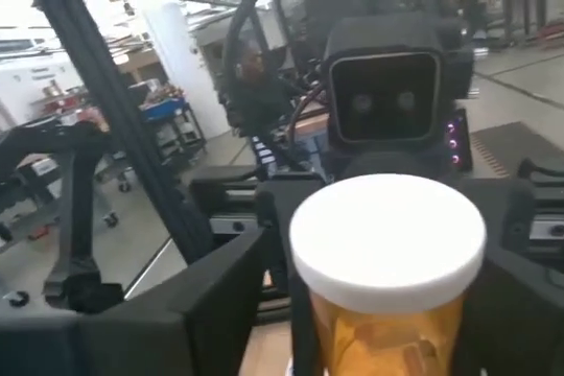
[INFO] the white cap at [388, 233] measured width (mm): 37
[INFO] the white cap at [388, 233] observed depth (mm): 68
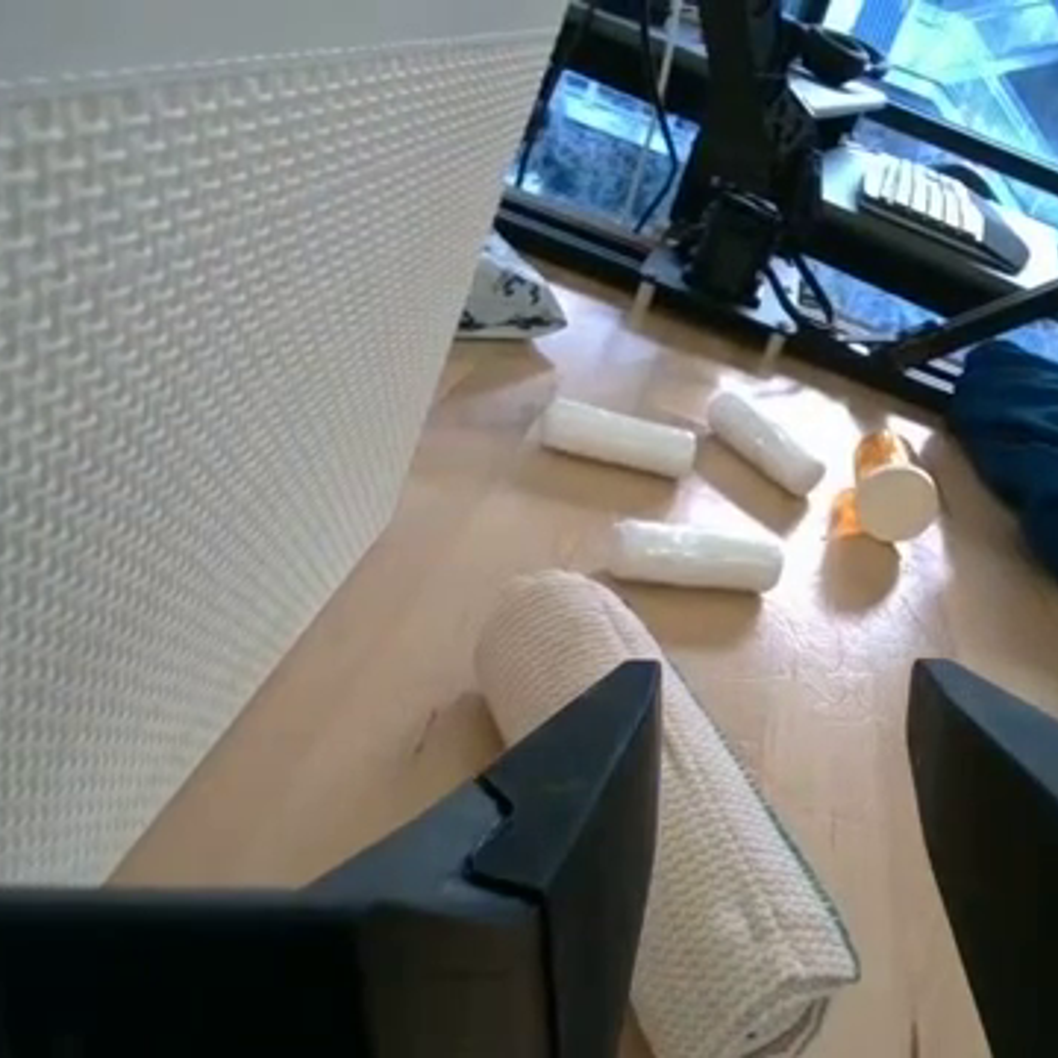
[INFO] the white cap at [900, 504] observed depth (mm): 534
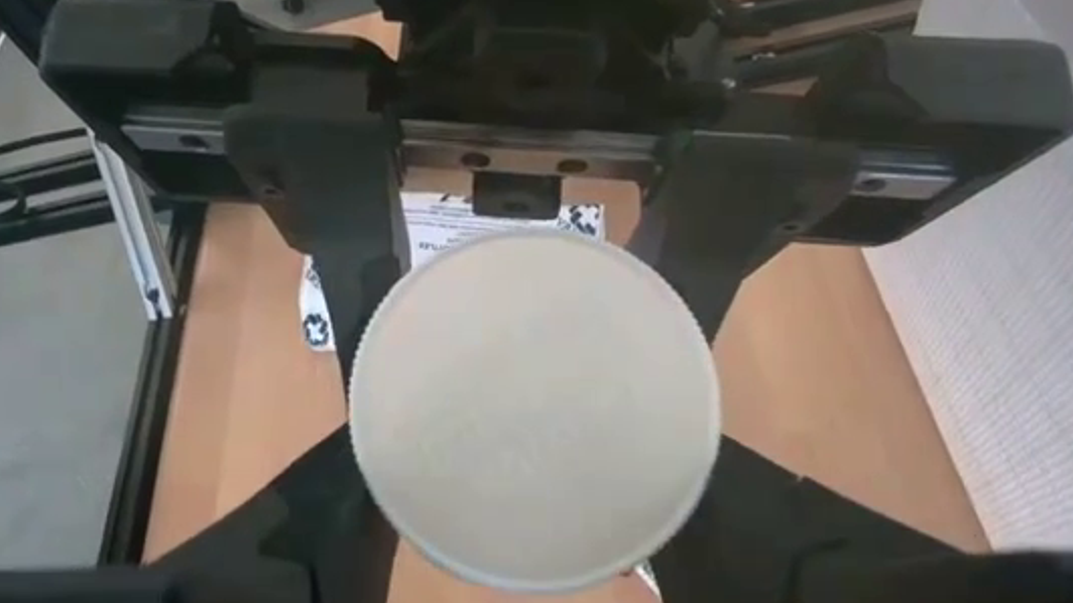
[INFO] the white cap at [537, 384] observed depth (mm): 77
